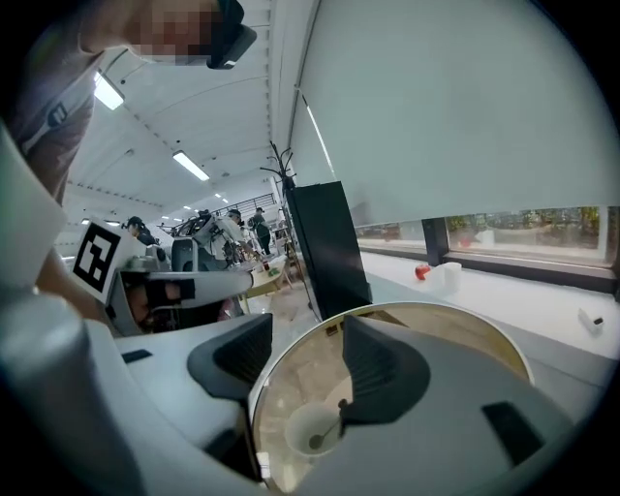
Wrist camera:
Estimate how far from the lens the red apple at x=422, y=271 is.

24.3 inches

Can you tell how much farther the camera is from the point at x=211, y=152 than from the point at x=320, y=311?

54.3 inches

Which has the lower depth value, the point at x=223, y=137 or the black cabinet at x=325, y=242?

the black cabinet at x=325, y=242

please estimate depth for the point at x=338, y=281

38.5 inches

